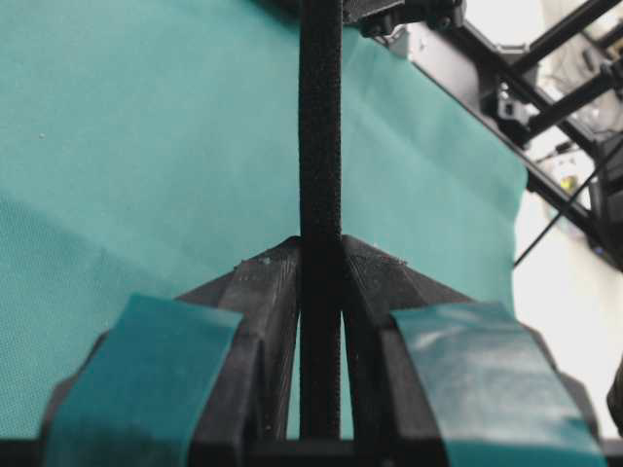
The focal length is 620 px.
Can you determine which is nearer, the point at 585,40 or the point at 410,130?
the point at 410,130

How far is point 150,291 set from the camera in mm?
334

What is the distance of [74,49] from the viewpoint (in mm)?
383

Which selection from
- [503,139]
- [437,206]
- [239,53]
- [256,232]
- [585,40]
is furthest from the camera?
[585,40]

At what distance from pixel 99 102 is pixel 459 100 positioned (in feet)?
1.548

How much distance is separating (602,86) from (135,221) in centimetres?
59.1

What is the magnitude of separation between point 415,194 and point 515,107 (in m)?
0.322

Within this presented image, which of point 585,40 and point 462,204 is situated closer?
point 462,204

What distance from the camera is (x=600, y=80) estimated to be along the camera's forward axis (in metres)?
0.710

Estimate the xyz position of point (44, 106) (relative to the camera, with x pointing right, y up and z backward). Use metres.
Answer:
(-0.145, 0.069, -0.349)

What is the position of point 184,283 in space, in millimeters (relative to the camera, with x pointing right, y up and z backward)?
(-66, -31, -349)

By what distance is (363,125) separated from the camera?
0.538 m

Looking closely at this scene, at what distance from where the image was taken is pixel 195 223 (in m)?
0.375

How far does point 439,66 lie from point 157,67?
0.409 meters

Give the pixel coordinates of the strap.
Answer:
(320, 117)

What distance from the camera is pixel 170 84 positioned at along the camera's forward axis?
0.420m

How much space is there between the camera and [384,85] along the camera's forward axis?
0.589 meters

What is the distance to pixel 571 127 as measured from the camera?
890 millimetres
